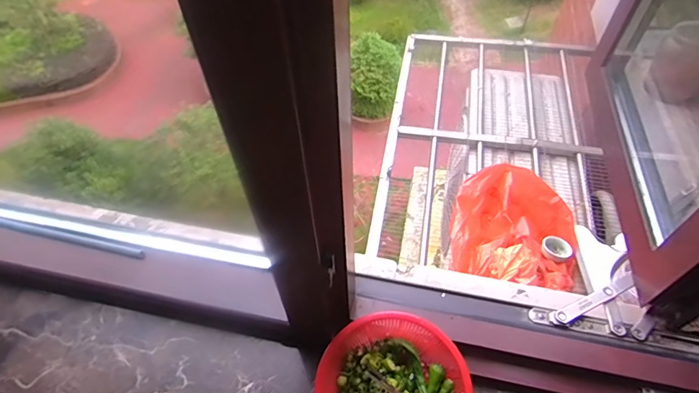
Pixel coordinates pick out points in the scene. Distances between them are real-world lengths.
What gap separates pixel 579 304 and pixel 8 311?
2.612 feet

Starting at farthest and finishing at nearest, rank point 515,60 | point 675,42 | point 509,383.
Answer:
point 515,60 > point 675,42 > point 509,383

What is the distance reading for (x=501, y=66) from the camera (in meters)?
1.425

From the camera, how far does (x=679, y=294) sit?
552 millimetres

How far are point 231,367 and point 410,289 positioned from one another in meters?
0.261

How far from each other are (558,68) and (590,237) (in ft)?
2.180

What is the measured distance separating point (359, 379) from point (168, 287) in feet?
1.040

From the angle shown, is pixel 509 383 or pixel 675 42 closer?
pixel 509 383

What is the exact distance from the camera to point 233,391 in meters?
0.558

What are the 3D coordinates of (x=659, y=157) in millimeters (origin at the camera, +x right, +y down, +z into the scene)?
(804, -102, 1139)

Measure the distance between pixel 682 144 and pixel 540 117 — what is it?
341 mm

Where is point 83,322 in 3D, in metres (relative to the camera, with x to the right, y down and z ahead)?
(-0.374, 0.178, 0.616)

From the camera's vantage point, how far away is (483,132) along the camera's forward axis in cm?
122.6

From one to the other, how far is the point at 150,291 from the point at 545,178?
0.946 meters

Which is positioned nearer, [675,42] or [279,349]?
[279,349]

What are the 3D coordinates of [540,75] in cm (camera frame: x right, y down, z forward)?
(60.6, -38.6, 139.4)

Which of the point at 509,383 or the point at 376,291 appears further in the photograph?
the point at 376,291

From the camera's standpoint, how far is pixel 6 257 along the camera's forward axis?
634mm

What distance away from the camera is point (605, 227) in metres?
1.074

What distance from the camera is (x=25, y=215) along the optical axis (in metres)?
0.679

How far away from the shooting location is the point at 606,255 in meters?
0.908

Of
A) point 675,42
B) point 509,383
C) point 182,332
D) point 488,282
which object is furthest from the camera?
point 675,42

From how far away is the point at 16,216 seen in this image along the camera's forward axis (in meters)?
0.678
